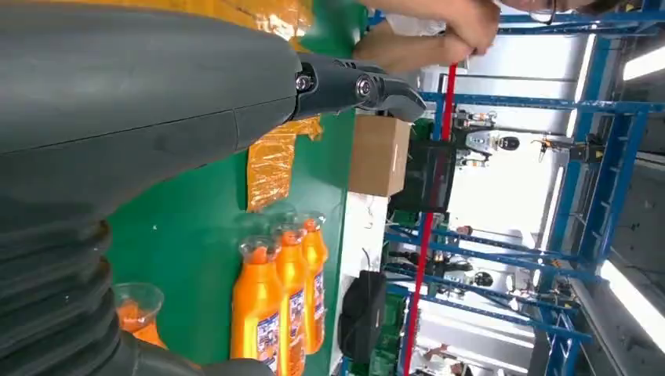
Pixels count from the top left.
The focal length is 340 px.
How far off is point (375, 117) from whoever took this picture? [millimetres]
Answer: 841 mm.
